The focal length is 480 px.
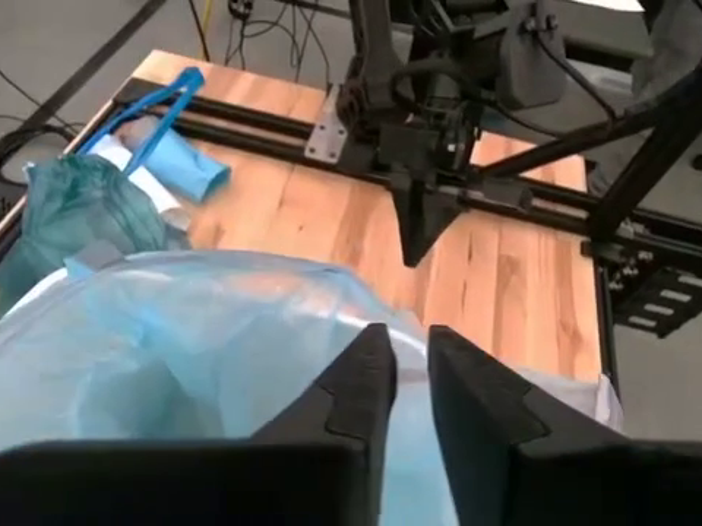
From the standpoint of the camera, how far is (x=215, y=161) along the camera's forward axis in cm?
66.6

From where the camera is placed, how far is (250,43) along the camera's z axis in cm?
225.0

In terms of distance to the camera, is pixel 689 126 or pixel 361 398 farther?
pixel 689 126

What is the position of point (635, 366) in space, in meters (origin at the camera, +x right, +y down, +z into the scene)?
(0.902, 0.327, 1.452)

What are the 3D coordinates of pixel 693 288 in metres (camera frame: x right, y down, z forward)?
(0.528, 0.039, 0.701)

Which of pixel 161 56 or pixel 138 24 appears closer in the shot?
pixel 161 56

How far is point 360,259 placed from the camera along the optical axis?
0.62m

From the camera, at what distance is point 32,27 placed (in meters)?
2.29

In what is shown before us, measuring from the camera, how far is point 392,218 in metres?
0.67

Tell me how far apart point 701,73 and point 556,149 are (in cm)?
16.6

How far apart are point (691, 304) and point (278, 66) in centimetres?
192.8

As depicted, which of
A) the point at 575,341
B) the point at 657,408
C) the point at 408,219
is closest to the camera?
the point at 408,219

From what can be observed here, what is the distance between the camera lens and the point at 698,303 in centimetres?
72.0

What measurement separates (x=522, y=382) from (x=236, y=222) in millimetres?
594

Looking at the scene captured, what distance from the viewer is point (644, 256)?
710 millimetres

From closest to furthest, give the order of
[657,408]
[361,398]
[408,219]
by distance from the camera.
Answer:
[361,398], [408,219], [657,408]

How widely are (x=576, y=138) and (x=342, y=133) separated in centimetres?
32.8

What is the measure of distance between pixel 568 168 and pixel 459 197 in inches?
17.09

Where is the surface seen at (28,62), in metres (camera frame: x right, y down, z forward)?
(-1.420, -0.887, 2.141)

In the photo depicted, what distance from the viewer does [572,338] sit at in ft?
1.92

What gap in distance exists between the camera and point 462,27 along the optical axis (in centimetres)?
38.9

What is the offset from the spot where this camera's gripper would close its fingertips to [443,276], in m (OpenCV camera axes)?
(0.108, -0.002, 0.514)

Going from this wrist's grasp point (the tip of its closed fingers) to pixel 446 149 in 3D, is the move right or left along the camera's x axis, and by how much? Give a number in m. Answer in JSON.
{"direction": "right", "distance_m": 0.069}

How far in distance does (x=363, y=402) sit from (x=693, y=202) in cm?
237.5

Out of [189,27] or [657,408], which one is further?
[189,27]

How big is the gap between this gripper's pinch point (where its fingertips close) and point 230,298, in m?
0.16

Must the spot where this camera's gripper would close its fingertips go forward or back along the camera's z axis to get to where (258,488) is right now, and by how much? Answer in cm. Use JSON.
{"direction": "back", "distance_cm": 7.3}
